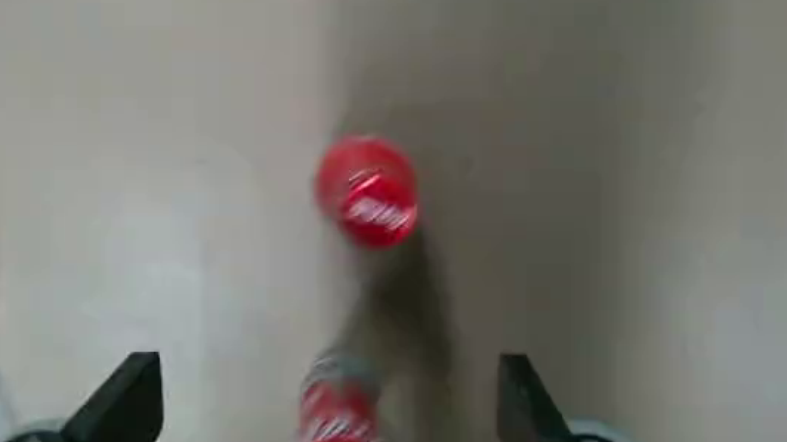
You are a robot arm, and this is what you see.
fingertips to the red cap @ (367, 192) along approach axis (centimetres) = 6.2
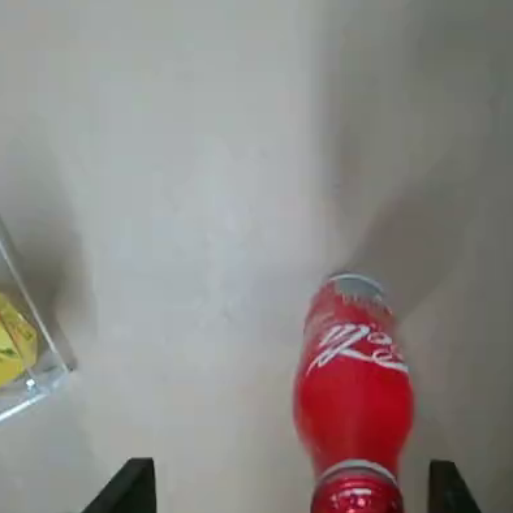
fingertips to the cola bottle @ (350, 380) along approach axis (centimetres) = 4.4
